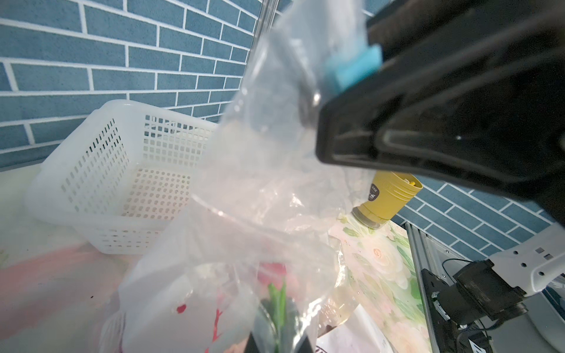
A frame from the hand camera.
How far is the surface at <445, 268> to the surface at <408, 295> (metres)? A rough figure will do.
0.22
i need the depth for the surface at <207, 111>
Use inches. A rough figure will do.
25
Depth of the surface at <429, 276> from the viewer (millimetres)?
495
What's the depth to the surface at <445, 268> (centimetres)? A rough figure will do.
56
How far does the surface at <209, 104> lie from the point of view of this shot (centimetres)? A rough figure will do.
61
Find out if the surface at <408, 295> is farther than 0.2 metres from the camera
yep
